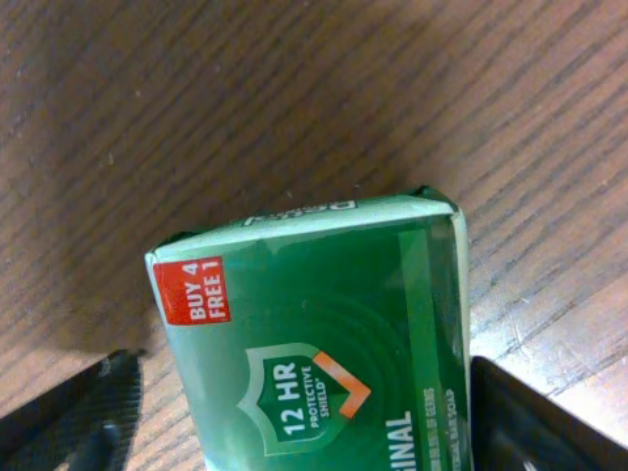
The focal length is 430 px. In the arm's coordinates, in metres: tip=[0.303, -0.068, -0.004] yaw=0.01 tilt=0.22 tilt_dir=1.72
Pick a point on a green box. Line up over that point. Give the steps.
Green box: pixel (310, 295)
Where the gripper would land: (296, 389)
Error right in the picture ≈ 0.003 m
Error up in the picture ≈ 0.029 m
Picture right, in the arm's axes = (cos(yaw), sin(yaw)) = (cos(0.01), sin(0.01)) = (1.000, 0.010)
Picture up, in the arm's axes = (-sin(yaw), cos(yaw)) = (-0.010, 1.000)
Move = error right · picture right + error up · picture up = 0.003 · (1.000, 0.010) + 0.029 · (-0.010, 1.000) = (0.003, 0.029) m
Goal = tip + move = (0.303, -0.068) + (0.003, 0.029) = (0.306, -0.039) m
Distance to move = √(0.003² + 0.029²) = 0.029 m
Lined up to begin with (within 0.02 m)? 0.029 ≥ 0.02, so no
